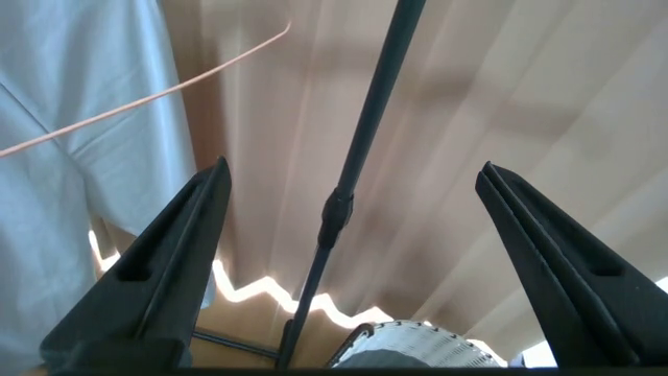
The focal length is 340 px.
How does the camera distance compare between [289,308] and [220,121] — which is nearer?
[220,121]

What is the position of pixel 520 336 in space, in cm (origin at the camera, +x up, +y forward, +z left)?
(-39.4, 90.5, -51.1)

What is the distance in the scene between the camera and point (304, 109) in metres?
0.565

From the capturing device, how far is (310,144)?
2.039ft

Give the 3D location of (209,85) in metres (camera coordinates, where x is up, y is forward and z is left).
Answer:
(0.170, 0.543, 0.197)

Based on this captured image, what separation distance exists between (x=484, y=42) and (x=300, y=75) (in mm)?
270

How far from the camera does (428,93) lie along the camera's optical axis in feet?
1.754

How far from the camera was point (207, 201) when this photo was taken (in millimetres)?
133

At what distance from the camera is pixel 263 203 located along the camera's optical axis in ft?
2.468

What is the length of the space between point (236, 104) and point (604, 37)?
1.780ft

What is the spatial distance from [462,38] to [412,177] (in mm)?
280

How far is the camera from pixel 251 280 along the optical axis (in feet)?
3.339

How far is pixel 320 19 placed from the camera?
0.455 meters

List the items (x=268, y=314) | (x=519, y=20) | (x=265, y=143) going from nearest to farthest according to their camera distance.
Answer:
(x=519, y=20) < (x=265, y=143) < (x=268, y=314)

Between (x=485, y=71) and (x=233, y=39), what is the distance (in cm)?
37.3

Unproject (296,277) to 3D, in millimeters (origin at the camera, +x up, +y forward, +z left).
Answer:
(-253, 988, 99)

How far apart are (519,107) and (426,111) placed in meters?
0.146

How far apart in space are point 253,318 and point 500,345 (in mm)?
715

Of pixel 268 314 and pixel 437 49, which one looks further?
pixel 268 314

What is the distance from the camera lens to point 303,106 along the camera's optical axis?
22.04 inches

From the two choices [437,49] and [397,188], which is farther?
[397,188]

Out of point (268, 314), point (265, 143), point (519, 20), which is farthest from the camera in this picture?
point (268, 314)

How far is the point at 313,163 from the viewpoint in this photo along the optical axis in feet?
2.157
